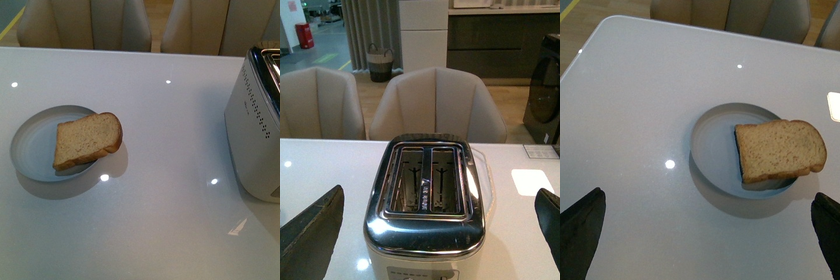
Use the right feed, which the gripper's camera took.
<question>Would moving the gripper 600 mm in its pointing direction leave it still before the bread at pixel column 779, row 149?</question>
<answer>no</answer>
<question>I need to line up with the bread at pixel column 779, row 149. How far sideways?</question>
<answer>right 6.1 in</answer>
